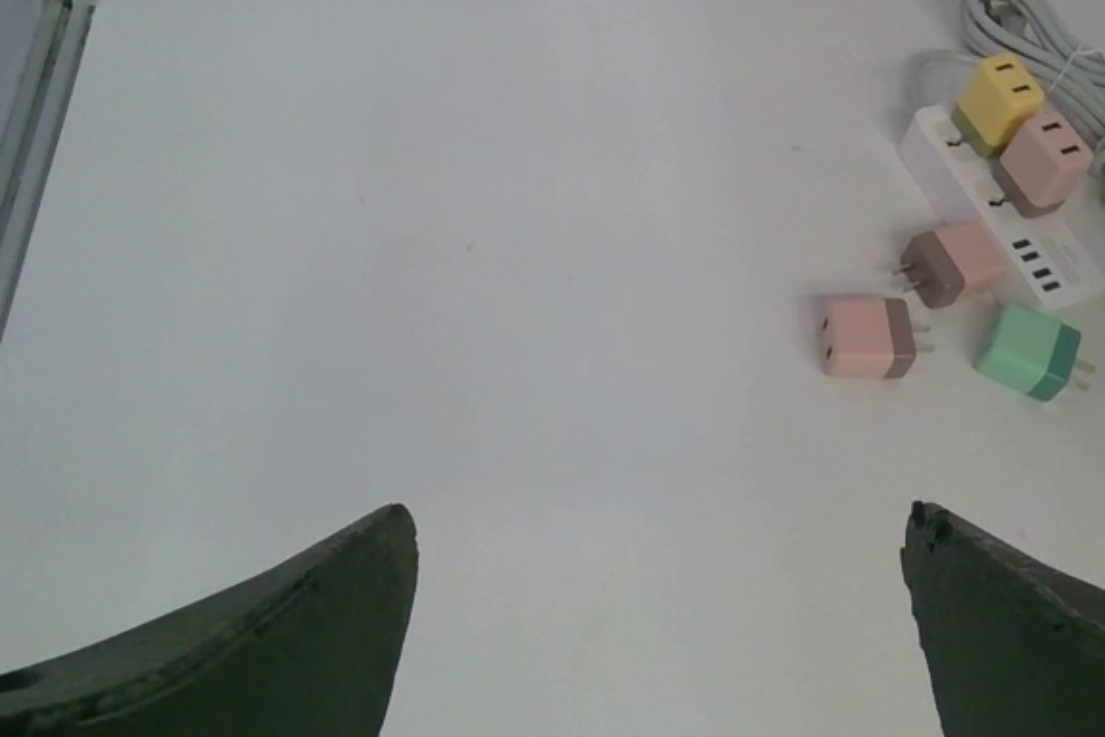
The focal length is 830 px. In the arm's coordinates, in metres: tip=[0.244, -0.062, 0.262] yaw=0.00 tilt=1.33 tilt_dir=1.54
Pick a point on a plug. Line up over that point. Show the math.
Plug: at (1033, 346)
Going straight down, the gripper lands at: (612, 698)
Offset right in the picture ≈ 0.229 m
Offset up in the picture ≈ 0.184 m
Picture right, in the arm's axes = (cos(yaw), sin(yaw)) = (cos(0.00), sin(0.00)) = (1.000, 0.000)
Picture up, in the arm's axes = (-sin(yaw), cos(yaw)) = (0.000, 1.000)
Move = offset right × picture right + offset up × picture up = 0.229 × (1.000, 0.000) + 0.184 × (0.000, 1.000) = (0.229, 0.184) m
Goal = tip + move = (0.244, -0.062) + (0.229, 0.184) = (0.473, 0.122) m
Length of the move = √(0.229² + 0.184²) = 0.294 m
Lined up before moving (within 0.02 m)? 0.294 ≥ 0.02, so no
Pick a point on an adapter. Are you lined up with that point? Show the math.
Adapter: at (1000, 100)
Going straight down, the gripper lands at: (612, 698)
Offset right in the picture ≈ 0.217 m
Offset up in the picture ≈ 0.324 m
Picture right, in the arm's axes = (cos(yaw), sin(yaw)) = (cos(0.00), sin(0.00)) = (1.000, 0.000)
Picture up, in the arm's axes = (-sin(yaw), cos(yaw)) = (0.000, 1.000)
Move = offset right × picture right + offset up × picture up = 0.217 × (1.000, 0.000) + 0.324 × (0.000, 1.000) = (0.217, 0.324) m
Goal = tip + move = (0.244, -0.062) + (0.217, 0.324) = (0.461, 0.262) m
Length of the move = √(0.217² + 0.324²) = 0.390 m
Lined up (within 0.02 m)? 0.390 ≥ 0.02, so no
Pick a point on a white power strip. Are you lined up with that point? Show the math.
White power strip: at (1056, 279)
Going straight down, the gripper lands at: (612, 698)
Offset right in the picture ≈ 0.250 m
Offset up in the picture ≈ 0.227 m
Picture right, in the arm's axes = (cos(yaw), sin(yaw)) = (cos(0.00), sin(0.00)) = (1.000, 0.000)
Picture up, in the arm's axes = (-sin(yaw), cos(yaw)) = (0.000, 1.000)
Move = offset right × picture right + offset up × picture up = 0.250 × (1.000, 0.000) + 0.227 × (0.000, 1.000) = (0.250, 0.227) m
Goal = tip + move = (0.244, -0.062) + (0.250, 0.227) = (0.494, 0.165) m
Length of the move = √(0.250² + 0.227²) = 0.338 m
Lined up (within 0.02 m)? 0.338 ≥ 0.02, so no
